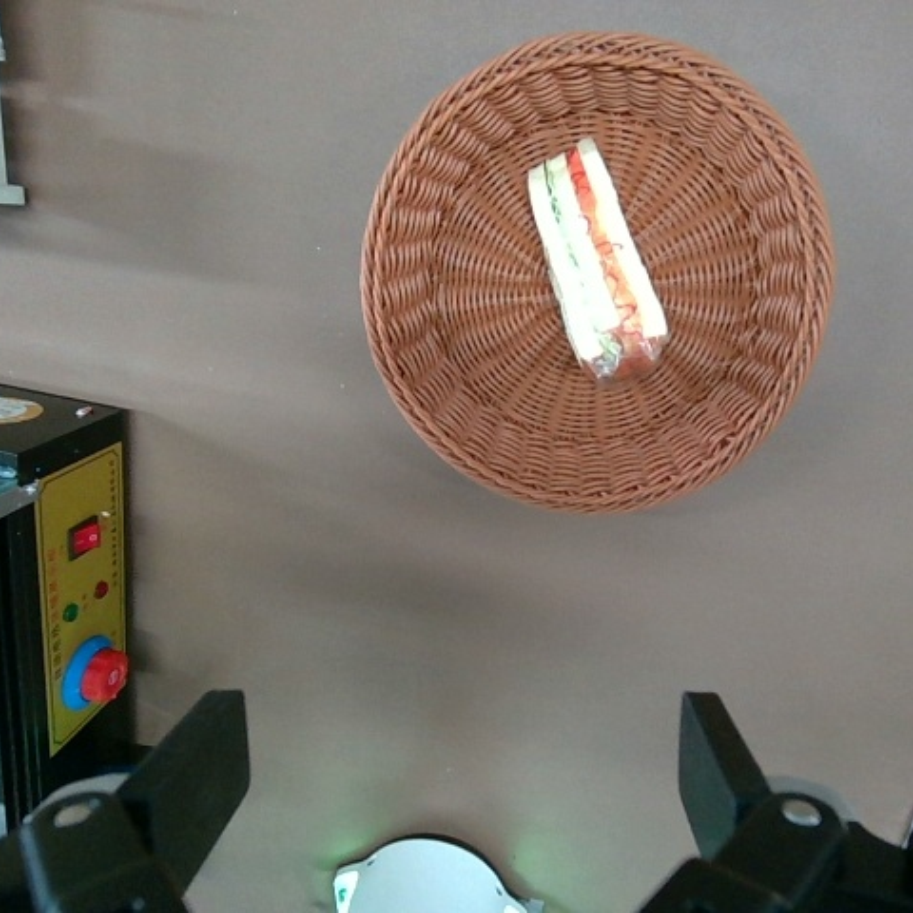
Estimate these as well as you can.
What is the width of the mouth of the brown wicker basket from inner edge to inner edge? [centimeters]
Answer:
27.5 cm
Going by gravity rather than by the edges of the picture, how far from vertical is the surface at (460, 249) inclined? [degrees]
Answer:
84°
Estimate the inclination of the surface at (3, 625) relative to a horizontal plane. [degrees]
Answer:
22°
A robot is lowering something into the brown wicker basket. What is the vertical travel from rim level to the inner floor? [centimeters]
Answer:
4.4 cm
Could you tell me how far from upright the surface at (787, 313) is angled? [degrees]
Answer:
27°
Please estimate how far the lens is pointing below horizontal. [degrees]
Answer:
69°
